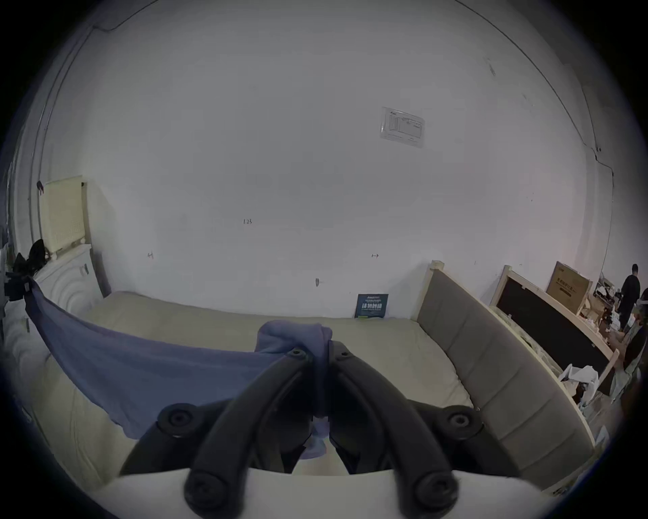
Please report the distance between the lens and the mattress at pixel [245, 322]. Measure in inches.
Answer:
33.7 in from the camera.
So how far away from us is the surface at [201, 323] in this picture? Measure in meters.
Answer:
0.785 m.
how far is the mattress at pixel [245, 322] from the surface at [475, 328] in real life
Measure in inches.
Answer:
Around 39.5 in, point to point.
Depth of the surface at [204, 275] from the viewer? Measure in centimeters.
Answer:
87.2 cm, roughly.
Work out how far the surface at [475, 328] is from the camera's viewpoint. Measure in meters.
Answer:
Looks like 0.544 m.
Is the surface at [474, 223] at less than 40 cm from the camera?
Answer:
no
